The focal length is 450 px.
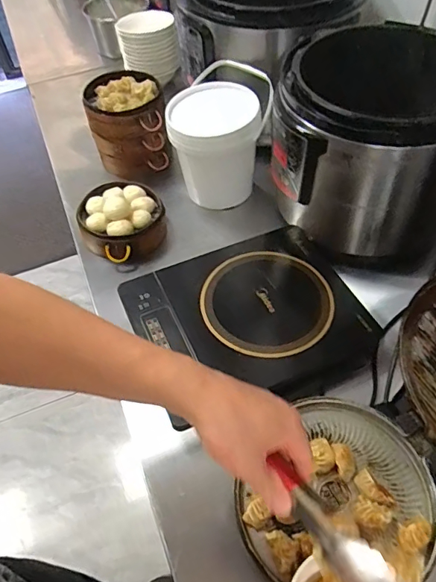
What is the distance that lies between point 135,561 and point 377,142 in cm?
122.0

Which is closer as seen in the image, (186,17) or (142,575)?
(186,17)

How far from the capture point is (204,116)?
858mm

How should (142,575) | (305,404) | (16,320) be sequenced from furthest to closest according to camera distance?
(142,575) > (305,404) > (16,320)

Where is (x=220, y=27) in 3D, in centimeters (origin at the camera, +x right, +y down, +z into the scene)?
(0.7, -52.5, 91.5)

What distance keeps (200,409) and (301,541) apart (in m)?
0.278

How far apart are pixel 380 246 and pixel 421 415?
1.119 feet

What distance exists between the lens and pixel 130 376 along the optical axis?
35.6 cm

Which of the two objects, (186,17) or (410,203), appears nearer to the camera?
(410,203)

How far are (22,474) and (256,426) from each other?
134.6 cm

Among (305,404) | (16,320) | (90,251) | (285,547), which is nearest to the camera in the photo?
(16,320)

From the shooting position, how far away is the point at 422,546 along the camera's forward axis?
19.81 inches

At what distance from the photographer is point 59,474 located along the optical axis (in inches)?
55.84

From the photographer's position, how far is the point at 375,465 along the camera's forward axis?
0.583 metres

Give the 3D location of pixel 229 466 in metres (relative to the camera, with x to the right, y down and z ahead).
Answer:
(0.010, 0.146, 0.369)

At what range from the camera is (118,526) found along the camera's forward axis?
131.4 centimetres

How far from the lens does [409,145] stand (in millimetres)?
634

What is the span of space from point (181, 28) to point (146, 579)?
1.344 m

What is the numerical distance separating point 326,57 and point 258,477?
0.718 meters

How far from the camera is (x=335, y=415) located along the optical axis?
0.622 meters

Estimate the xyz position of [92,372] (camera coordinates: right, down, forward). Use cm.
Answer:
(-9.8, 6.5, 35.7)

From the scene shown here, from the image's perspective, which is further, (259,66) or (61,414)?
(61,414)

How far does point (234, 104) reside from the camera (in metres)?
0.846
